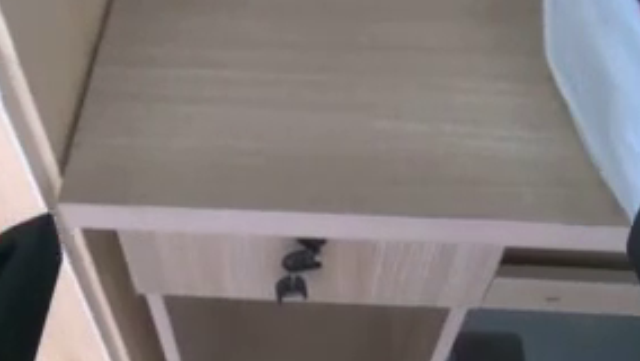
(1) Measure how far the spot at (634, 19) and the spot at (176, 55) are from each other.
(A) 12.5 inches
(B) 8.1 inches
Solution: A
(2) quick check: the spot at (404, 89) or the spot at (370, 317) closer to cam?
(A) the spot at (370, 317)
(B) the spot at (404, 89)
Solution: B
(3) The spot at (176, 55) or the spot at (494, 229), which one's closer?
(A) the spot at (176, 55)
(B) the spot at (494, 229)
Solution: B
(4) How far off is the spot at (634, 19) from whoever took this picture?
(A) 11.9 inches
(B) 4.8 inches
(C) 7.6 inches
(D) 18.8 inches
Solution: D
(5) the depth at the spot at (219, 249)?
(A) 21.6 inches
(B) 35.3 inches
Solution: A
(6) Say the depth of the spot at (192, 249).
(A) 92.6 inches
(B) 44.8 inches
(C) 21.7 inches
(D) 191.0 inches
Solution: C
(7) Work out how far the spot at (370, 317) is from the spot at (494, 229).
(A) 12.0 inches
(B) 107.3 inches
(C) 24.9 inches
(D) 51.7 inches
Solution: C
